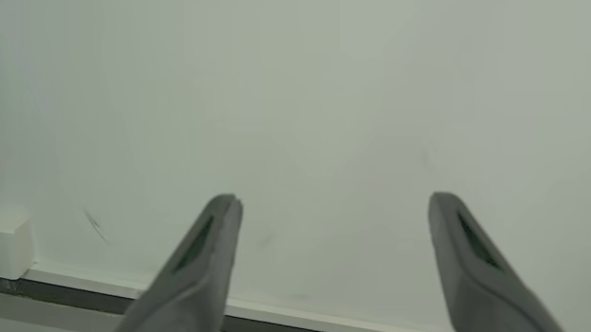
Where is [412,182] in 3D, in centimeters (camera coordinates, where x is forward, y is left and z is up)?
(63.2, -16.2, -2.2)

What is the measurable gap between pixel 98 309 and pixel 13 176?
10.00 inches

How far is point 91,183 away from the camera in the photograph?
697 mm

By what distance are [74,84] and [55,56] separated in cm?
4.2

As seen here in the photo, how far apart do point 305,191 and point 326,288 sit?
0.569 ft

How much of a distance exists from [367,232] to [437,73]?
248 millimetres

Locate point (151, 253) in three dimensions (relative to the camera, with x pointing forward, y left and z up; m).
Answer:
(0.736, 0.226, -0.137)

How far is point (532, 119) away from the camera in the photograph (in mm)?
576

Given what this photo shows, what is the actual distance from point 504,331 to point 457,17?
0.536m

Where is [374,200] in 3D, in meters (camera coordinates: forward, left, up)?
(0.650, -0.112, -0.049)

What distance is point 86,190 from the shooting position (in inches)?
27.70

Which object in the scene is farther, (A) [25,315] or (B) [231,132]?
(A) [25,315]

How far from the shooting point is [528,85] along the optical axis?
55.9 centimetres

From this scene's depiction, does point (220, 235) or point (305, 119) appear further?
point (305, 119)

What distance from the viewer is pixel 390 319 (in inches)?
28.95

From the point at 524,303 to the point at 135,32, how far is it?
1.997ft

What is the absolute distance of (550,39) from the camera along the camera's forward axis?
21.04 inches

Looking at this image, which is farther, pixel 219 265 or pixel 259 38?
pixel 259 38

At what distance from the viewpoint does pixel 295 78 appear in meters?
0.595

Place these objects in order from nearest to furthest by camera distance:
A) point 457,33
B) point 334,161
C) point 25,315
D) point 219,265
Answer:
point 219,265, point 457,33, point 334,161, point 25,315

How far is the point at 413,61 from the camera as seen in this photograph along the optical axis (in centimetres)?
56.6

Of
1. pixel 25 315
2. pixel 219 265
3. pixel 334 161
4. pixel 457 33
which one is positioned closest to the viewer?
pixel 219 265

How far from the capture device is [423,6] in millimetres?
540
